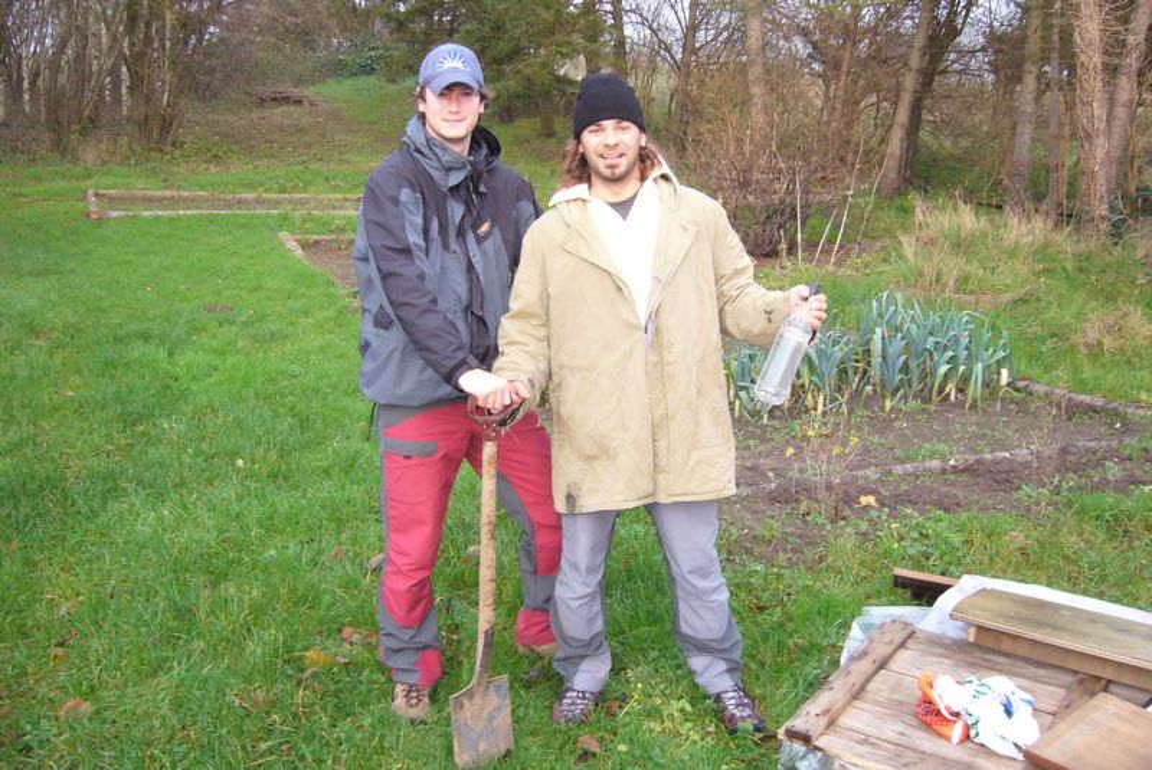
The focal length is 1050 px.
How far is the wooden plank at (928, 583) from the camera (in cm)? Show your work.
Edge pixels: (892, 572), (954, 584)
Real span ~ 23.5 cm
Span in the image = sqrt((954 - 892)**2 + (584 - 572)**2) = 63 px
Depth = focal length * real span / span in the image = 1050 * 23.5 / 63 = 391.7 cm
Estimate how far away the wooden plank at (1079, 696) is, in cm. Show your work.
Edge pixels: (1053, 718), (1108, 681)
Real span ~ 17.4 cm
Span in the image = sqrt((1108 - 1053)**2 + (718 - 681)**2) = 66 px
Depth = focal length * real span / span in the image = 1050 * 17.4 / 66 = 276.8 cm
